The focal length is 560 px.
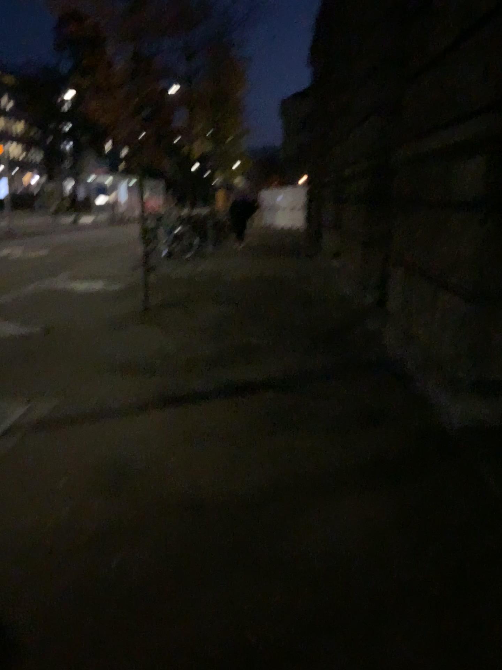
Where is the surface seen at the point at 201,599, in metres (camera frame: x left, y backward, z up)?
(0.16, -1.89, -0.91)

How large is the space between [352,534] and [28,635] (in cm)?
124

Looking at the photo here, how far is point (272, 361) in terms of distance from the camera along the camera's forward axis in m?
4.67

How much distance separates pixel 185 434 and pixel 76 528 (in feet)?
3.34

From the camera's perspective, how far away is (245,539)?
223 cm

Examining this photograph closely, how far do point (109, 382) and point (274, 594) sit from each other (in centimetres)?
253

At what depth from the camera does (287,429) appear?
3.32m

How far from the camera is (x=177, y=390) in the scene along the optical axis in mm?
3973

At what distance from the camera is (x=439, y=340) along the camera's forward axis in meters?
3.71

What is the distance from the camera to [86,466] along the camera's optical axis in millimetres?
2830

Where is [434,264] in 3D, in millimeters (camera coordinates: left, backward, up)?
(-1280, -3900, 440)

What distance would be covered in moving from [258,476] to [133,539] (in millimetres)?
736

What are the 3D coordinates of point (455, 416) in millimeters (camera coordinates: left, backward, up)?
(-1252, -3424, -540)

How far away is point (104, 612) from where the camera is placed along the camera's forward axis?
182cm

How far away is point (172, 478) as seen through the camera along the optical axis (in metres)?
2.70

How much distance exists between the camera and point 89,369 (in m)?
4.45

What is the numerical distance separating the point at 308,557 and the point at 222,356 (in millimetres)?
2789
